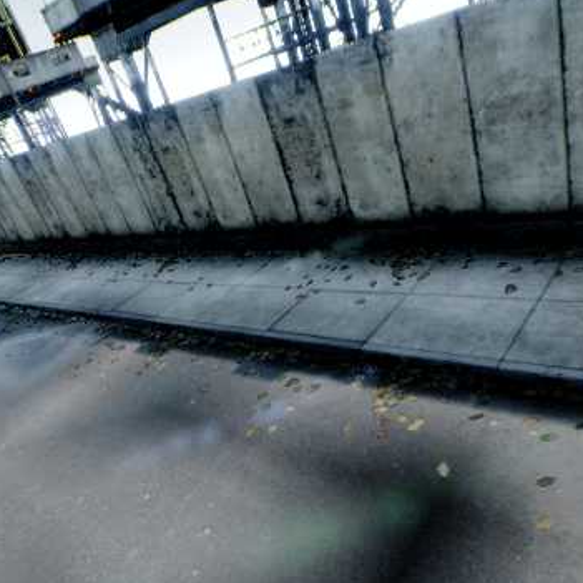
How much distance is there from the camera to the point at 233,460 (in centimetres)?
633

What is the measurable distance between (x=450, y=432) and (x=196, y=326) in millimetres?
5270

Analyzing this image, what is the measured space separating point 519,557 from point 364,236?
264 inches

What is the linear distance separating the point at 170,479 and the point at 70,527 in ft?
4.34

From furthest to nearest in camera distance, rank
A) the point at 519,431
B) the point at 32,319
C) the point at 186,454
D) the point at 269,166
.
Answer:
1. the point at 32,319
2. the point at 269,166
3. the point at 186,454
4. the point at 519,431

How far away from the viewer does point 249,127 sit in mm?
10489

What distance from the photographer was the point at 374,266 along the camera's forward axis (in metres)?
9.55

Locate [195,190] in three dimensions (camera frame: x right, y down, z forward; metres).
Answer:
(-2.26, -2.29, 12.38)

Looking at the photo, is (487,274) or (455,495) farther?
(487,274)

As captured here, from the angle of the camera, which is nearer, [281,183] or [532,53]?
[532,53]

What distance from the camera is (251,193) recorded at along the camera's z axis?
1137 centimetres

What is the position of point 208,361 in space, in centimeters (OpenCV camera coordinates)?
(-141, 119, 874)

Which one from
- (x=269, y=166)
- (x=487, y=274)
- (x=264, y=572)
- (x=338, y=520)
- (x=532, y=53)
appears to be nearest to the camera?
(x=264, y=572)

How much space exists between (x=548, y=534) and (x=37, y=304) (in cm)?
1320

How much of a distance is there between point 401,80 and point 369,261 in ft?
9.67

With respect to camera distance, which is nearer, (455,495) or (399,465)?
(455,495)

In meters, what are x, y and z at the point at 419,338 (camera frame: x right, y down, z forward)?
(1.68, 0.65, 7.16)

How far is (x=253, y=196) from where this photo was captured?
1139 cm

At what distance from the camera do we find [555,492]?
15.5 ft

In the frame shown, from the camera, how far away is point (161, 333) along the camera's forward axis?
33.7 ft

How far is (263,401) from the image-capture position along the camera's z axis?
727 cm

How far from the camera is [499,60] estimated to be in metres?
7.48

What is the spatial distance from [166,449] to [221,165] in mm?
6588
